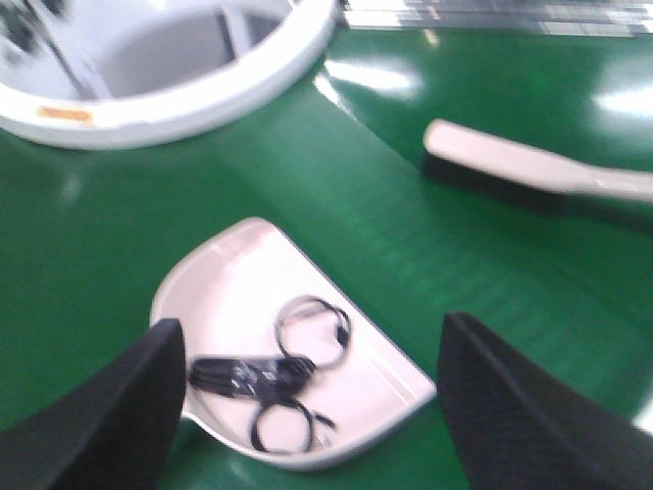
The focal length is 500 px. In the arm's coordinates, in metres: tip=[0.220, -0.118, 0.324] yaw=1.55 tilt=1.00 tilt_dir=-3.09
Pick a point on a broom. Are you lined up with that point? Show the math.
Broom: at (530, 168)
Going straight down, the gripper lands: below the picture
Error right in the picture ≈ 0.181 m
Error up in the picture ≈ 0.265 m
Picture right, in the arm's axes = (cos(yaw), sin(yaw)) = (cos(1.55), sin(1.55)) = (0.021, 1.000)
Picture up, in the arm's axes = (-sin(yaw), cos(yaw)) = (-1.000, 0.021)
Move = error right * picture right + error up * picture up = 0.181 * (0.021, 1.000) + 0.265 * (-1.000, 0.021) = (-0.261, 0.187) m
New position = tip + move = (0.220, -0.118) + (-0.261, 0.187) = (-0.041, 0.069) m
Length of the move = sqrt((-0.261)^2 + 0.187^2) = 0.321 m
Lined up (within 0.02 m)? 0.321 >= 0.02, so no
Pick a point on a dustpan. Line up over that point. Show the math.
Dustpan: at (245, 296)
Going straight down, the gripper lands: below the picture
Error right in the picture ≈ -0.091 m
Error up in the picture ≈ 0.172 m
Picture right, in the arm's axes = (cos(yaw), sin(yaw)) = (cos(1.55), sin(1.55)) = (0.021, 1.000)
Picture up, in the arm's axes = (-sin(yaw), cos(yaw)) = (-1.000, 0.021)
Move = error right * picture right + error up * picture up = -0.091 * (0.021, 1.000) + 0.172 * (-1.000, 0.021) = (-0.174, -0.087) m
New position = tip + move = (0.220, -0.118) + (-0.174, -0.087) = (0.046, -0.205) m
Length of the move = sqrt((-0.174)^2 + (-0.087)^2) = 0.195 m
Lined up before the move (within 0.02 m)? 0.195 >= 0.02, so no
